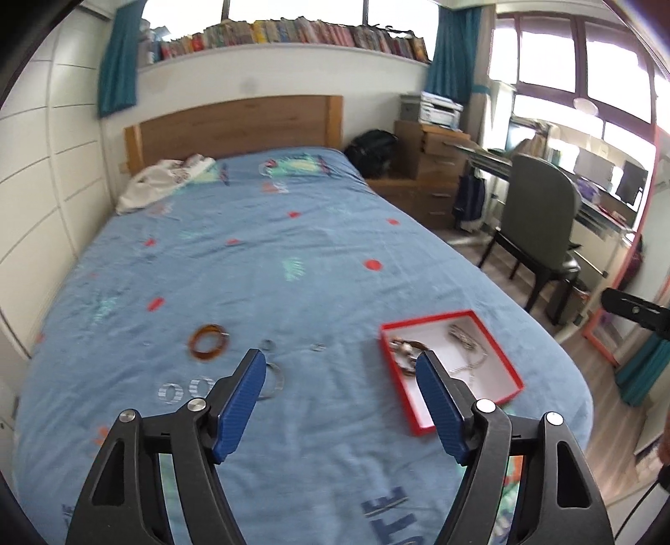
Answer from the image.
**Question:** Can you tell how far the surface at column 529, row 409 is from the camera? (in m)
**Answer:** 0.325

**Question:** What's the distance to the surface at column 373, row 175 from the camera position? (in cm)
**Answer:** 166.2

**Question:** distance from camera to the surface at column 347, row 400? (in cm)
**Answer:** 36.4

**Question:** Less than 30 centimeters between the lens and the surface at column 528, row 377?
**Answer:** no

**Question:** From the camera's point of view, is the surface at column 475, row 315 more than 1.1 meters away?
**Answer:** no

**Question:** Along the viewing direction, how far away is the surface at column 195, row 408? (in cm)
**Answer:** 6.9

